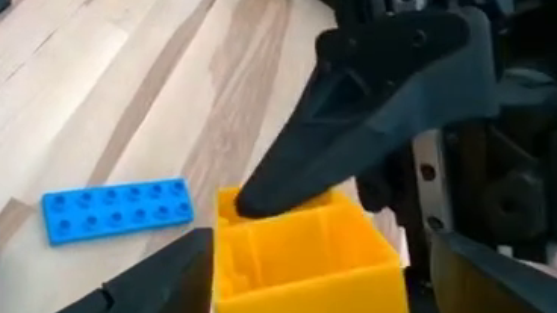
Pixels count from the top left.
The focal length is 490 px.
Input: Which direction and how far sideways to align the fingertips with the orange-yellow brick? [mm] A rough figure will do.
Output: 5 millimeters left
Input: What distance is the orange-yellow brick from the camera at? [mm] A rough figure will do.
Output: 82 millimeters
